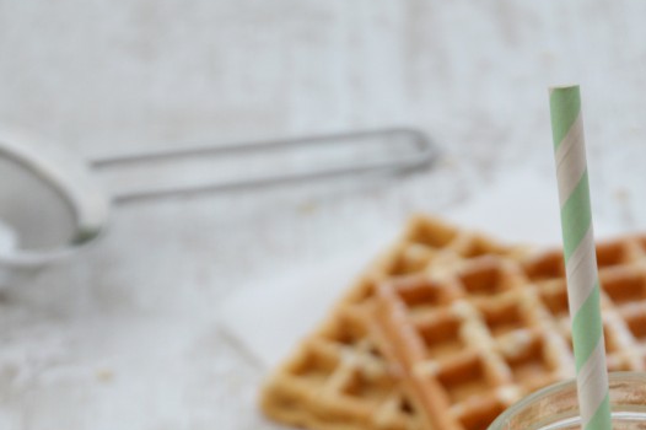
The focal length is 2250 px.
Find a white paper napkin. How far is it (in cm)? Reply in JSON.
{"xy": [329, 278], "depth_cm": 73.1}
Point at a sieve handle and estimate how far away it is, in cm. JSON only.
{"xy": [280, 152], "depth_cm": 80.6}
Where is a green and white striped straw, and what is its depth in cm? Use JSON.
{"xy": [586, 324], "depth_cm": 46.1}
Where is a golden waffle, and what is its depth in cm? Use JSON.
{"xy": [356, 361], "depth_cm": 68.5}
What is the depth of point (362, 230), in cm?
76.5
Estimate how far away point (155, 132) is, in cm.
81.9
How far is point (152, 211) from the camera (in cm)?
77.4
